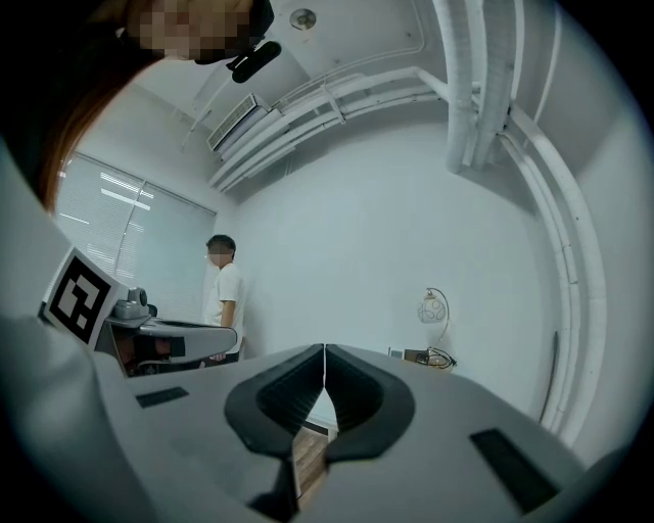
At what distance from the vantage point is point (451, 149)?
721mm

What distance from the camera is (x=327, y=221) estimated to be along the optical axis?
1245 mm

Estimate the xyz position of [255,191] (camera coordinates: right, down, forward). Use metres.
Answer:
(-1.019, -1.051, 1.963)

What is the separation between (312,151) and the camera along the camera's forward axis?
158.4 centimetres

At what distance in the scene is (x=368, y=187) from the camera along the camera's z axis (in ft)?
3.717

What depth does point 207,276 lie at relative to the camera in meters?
1.671

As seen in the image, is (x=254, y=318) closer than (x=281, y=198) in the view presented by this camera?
Yes

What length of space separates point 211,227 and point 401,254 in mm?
2270

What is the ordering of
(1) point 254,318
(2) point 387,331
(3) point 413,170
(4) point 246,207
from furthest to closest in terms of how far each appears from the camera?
(4) point 246,207
(1) point 254,318
(3) point 413,170
(2) point 387,331

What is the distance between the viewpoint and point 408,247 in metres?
0.907

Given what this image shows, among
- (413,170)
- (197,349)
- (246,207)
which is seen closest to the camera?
(197,349)

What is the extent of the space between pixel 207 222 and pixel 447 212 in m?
2.574

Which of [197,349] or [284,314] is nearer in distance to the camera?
[197,349]

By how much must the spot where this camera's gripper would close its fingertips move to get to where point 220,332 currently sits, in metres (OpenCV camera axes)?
(-0.107, 0.019, 0.030)

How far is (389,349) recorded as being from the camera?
53.5cm

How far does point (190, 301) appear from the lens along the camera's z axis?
1455mm

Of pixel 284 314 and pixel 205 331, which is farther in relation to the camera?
pixel 284 314

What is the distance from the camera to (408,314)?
826 millimetres

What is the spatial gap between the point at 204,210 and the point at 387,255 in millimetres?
2284

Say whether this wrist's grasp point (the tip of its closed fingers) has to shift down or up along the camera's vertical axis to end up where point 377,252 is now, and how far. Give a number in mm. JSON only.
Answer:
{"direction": "up", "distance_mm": 135}

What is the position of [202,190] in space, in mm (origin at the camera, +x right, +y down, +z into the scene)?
(-1719, -1032, 1664)

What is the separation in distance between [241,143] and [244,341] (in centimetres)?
219.2

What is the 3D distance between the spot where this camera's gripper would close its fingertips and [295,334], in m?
1.191

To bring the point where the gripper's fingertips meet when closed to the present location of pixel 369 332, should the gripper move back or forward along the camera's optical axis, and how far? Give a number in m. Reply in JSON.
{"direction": "forward", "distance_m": 0.800}

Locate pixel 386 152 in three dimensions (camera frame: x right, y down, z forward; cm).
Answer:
(51.5, -97.9, 111.9)

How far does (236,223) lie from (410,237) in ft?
7.261

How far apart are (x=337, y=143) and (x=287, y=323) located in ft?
6.143
